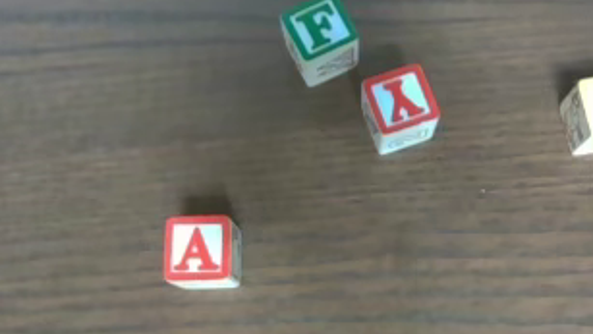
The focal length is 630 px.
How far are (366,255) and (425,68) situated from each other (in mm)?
107

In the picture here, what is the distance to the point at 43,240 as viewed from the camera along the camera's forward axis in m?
0.33

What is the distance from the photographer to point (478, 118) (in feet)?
1.08

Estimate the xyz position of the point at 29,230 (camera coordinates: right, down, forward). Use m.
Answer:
(-0.135, 0.034, 0.333)

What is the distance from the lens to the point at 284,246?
31.9 cm

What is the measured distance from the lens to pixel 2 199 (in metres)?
0.34

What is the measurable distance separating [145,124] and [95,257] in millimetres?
74

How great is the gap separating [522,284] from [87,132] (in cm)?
23.9

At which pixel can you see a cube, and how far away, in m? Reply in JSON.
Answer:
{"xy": [197, 251], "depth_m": 0.290}

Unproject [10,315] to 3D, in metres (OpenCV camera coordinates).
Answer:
(-0.142, 0.075, 0.321)

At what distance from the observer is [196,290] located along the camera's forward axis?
1.036 ft

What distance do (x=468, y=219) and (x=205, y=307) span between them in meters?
0.14

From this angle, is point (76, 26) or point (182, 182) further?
point (76, 26)

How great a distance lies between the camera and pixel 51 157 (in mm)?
344

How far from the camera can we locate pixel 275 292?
312 millimetres

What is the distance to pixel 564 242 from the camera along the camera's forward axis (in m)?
0.31

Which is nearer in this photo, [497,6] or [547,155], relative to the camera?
[547,155]

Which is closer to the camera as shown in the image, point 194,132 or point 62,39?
point 194,132
